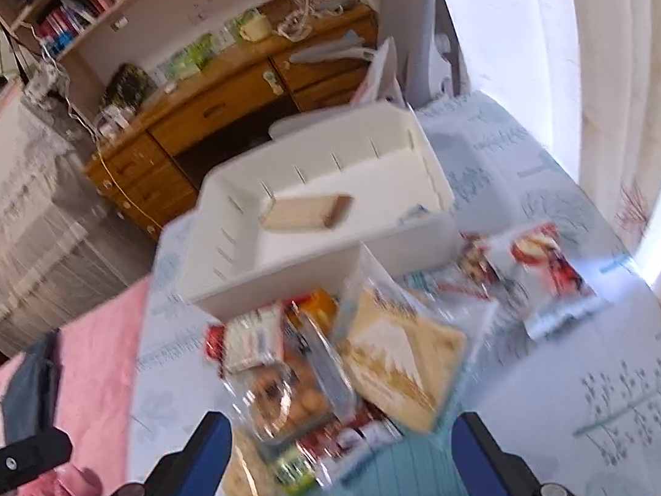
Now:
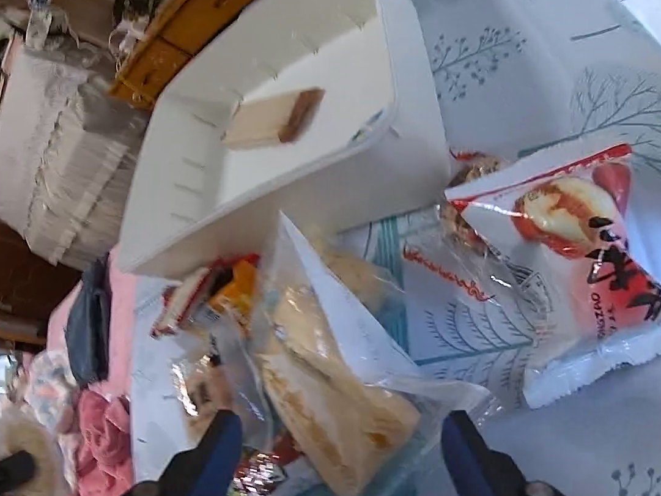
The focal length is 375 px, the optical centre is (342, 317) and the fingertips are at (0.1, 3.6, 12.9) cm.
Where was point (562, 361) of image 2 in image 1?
[541, 316]
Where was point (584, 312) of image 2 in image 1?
[548, 287]
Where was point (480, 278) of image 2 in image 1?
[487, 293]
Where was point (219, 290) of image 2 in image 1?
[300, 307]
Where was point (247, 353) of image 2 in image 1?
[329, 345]
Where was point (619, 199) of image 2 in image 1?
[556, 242]
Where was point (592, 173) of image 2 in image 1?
[541, 231]
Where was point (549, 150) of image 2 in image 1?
[515, 227]
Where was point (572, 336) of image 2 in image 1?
[543, 302]
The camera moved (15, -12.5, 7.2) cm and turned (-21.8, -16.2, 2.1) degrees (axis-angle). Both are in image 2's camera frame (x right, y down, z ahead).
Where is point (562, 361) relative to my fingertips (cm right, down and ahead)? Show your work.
Match in image 1: (541, 316)
Lens distortion: large, but it has little effect on this depth
Corrected for the turn = (541, 316) rotated by (21.8, 16.2, -2.1) degrees = (734, 132)
Shift in y = 132 - 361 = -229 px
Pixels from centre = 132 - 317 = -185 px
Depth = (focal length * move down - pixels from centre * move ahead) / shift = (375 * (-12.5) - (-185) * 7.2) / (-229) = (-4687.5 - (-1332)) / (-229) = -3355.5 / (-229) = 14.7 cm
Right of the camera: about 9.9 cm
Down from the camera: about 2.0 cm
From the fingertips = (right, down, depth) - fingertips = (9.9, 2.0, 14.7) - (0.1, 3.6, 12.9) = (9.8, -1.6, 1.8) cm
If I closed now, would that point be between the fingertips? no
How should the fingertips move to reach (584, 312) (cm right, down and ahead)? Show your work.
Match in image 1: (548, 287)
Lens distortion: too large to triangulate
Depth by eye: about 12.3 cm
Right of the camera: about 9.3 cm
Down from the camera: about -0.2 cm
From the fingertips = (right, down, depth) - fingertips = (9.3, -0.2, 12.3) - (0.1, 3.6, 12.9) = (9.2, -3.8, -0.6) cm
If I closed now, would that point be between the fingertips? no
